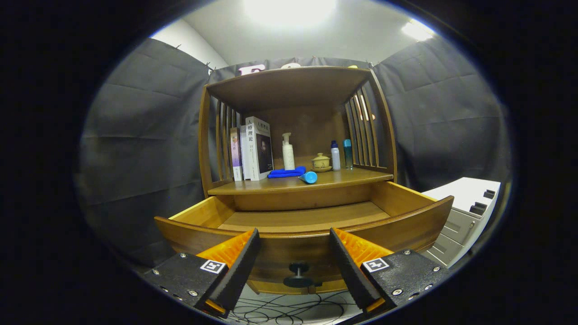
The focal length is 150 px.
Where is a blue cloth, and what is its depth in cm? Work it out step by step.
Position in the image: (280, 173)
Endpoints: (268, 175), (305, 170)
Apparent size = sqrt((305 - 268)^2 + (175 - 170)^2) = 37 px
Physical size: about 14.6 cm
Distance from the camera = focal length * physical size / apparent size = 150 * 14.6 / 37 = 59.2 cm
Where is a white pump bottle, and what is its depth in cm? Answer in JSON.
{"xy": [287, 147], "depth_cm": 60.2}
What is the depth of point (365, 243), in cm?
10.1
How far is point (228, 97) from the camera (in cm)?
47.1
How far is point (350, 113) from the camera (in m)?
0.637
